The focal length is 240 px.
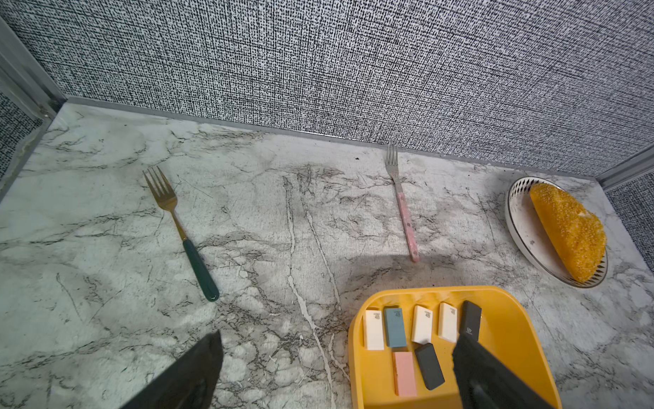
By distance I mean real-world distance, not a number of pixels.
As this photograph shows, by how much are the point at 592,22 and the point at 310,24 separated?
0.393 metres

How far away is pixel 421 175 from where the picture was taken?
1.469 feet

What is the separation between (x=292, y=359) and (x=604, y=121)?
705 millimetres

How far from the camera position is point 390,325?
30.6 cm

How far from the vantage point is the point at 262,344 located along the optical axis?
28.0cm

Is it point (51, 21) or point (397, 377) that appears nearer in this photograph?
point (397, 377)

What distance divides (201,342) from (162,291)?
10.07 inches

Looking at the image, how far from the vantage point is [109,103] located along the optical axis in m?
0.396

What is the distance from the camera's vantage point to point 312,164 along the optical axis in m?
0.409

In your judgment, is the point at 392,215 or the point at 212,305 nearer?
the point at 212,305

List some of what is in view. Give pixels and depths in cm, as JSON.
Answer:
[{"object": "green-handled fork", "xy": [180, 229], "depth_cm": 31.6}, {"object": "box", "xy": [514, 325], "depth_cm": 31.5}, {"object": "pink-handled fork", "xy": [405, 210], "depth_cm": 39.9}]

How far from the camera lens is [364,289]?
1.091 feet

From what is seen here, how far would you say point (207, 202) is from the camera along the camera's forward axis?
34.3 centimetres

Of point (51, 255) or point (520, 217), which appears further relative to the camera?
point (520, 217)

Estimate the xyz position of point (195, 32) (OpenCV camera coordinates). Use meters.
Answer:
(-0.180, -0.220, 0.334)

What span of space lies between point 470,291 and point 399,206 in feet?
0.519

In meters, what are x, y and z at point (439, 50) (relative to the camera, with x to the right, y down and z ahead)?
(0.170, -0.217, 0.357)

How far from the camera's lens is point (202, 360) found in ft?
0.266
